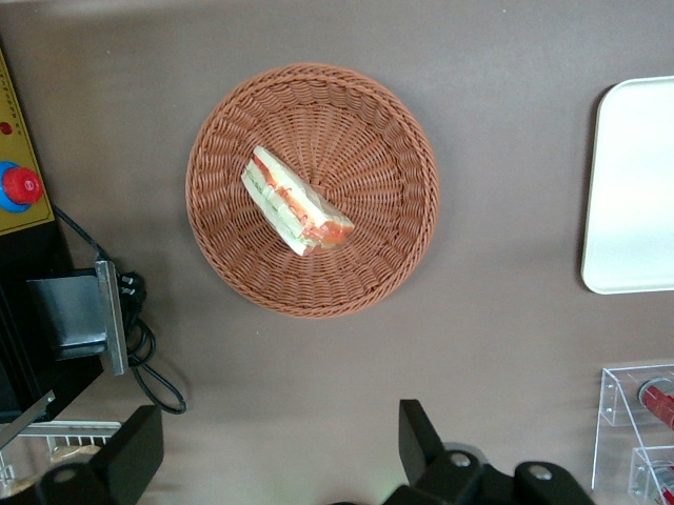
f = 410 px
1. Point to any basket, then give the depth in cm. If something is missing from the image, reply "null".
363,280, 52.5 centimetres
